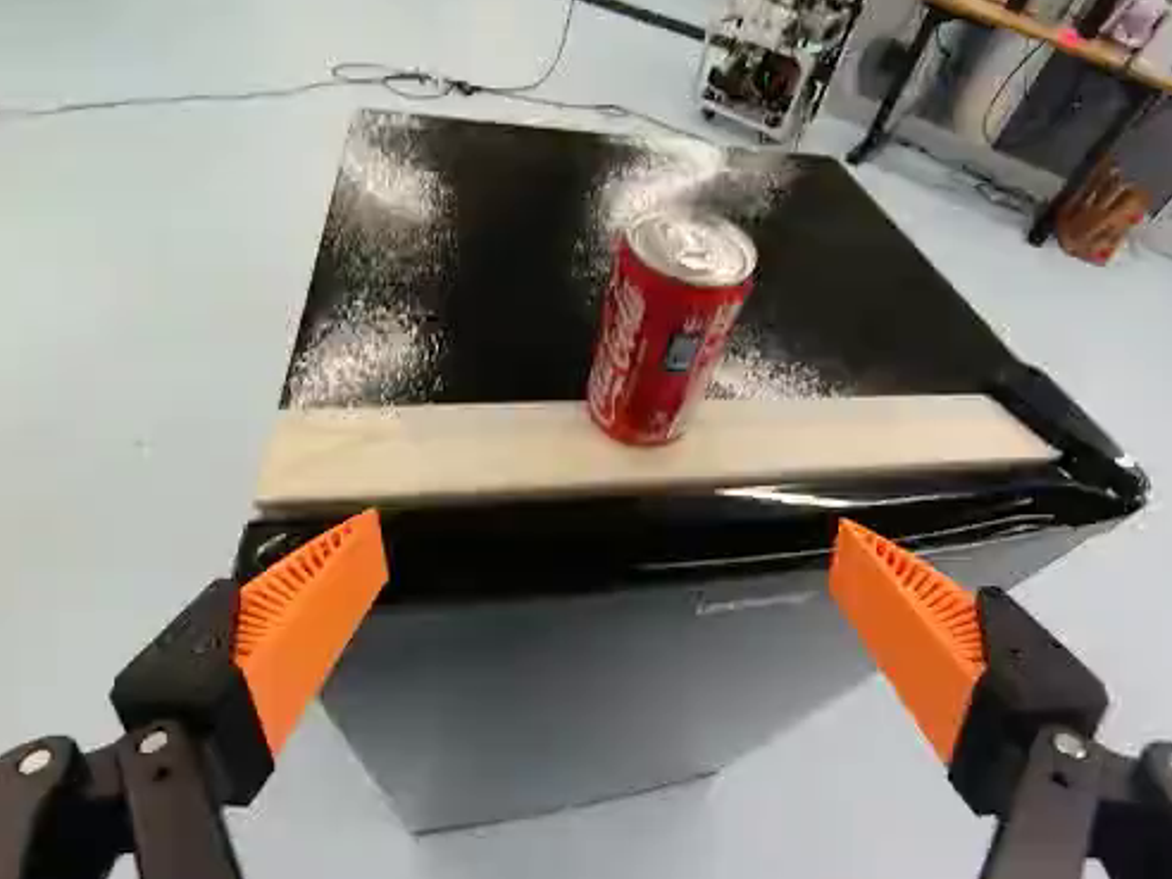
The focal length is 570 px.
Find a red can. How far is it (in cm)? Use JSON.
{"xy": [682, 267], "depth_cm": 22.2}
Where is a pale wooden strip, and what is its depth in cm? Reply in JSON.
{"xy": [396, 453], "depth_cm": 27.1}
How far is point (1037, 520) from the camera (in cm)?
33.0
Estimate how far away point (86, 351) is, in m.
1.19
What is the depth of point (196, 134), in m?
1.85
